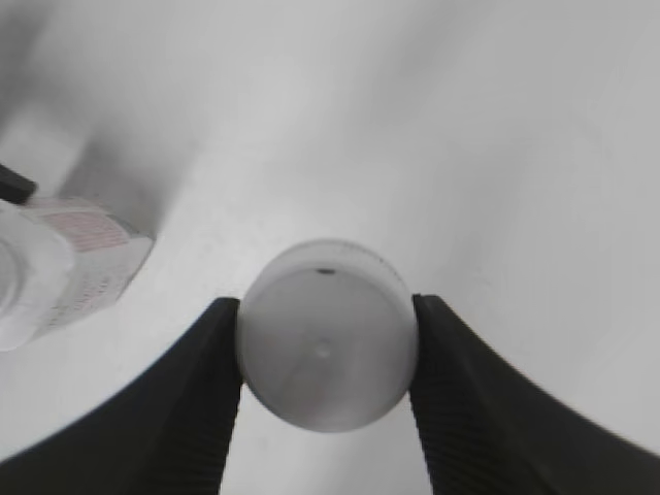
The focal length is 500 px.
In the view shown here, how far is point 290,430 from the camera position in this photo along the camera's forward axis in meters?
0.32

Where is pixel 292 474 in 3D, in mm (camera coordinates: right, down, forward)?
(-25, 155, 320)

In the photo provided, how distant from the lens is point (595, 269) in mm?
308

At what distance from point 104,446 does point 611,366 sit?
324 millimetres

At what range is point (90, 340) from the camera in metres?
0.31

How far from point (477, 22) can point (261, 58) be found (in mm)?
127

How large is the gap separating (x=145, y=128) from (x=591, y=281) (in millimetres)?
281

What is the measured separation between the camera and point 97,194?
0.30m

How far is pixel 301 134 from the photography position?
11.76 inches

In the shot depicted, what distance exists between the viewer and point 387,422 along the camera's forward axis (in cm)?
31.7

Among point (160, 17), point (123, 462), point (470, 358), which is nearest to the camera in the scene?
point (123, 462)

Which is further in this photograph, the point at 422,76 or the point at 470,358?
the point at 422,76

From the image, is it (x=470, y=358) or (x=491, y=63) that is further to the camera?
(x=491, y=63)

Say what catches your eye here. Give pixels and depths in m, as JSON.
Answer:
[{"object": "cap", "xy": [327, 348], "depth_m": 0.099}]

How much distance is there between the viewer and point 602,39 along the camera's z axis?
295 mm

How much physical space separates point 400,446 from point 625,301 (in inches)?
6.44

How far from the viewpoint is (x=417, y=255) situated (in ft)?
1.00

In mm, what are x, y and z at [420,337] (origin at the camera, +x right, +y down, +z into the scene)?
(18, 23, 106)
